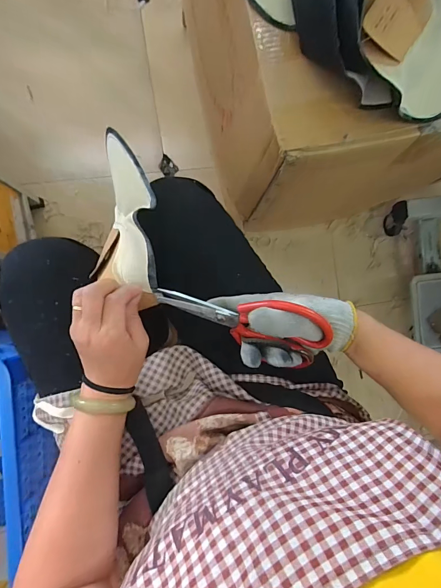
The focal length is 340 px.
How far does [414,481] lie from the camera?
0.195 meters

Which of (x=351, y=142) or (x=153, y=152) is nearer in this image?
(x=351, y=142)

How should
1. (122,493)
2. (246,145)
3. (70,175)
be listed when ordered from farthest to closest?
(70,175) > (246,145) > (122,493)

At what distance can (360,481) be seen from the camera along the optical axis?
20.8 centimetres

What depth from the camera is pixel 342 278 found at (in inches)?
43.79

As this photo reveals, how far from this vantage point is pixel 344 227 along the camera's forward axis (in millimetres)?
1107

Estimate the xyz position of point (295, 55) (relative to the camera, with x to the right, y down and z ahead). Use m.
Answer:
(0.103, -0.312, 0.477)

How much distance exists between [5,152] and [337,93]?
95.1 cm

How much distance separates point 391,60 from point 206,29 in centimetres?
39.2

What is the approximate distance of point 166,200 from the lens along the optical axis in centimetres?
38.9

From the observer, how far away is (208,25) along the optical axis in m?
0.678

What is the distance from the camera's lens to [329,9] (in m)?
0.416

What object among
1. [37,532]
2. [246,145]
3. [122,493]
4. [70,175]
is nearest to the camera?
[37,532]

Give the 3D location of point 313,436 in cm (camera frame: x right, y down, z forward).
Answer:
(7.4, 11.3, 25.4)

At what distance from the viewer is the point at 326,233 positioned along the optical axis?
1.106 metres

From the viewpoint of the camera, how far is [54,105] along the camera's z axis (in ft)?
3.528

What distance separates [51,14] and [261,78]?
36.47 inches

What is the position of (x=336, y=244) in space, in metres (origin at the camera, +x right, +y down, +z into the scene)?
(0.384, -0.156, 1.107)

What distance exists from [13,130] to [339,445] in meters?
1.198

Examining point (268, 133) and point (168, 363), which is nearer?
point (168, 363)

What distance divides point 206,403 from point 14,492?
12.56 inches

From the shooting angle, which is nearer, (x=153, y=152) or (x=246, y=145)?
(x=246, y=145)

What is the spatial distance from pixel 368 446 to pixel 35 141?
3.832 ft
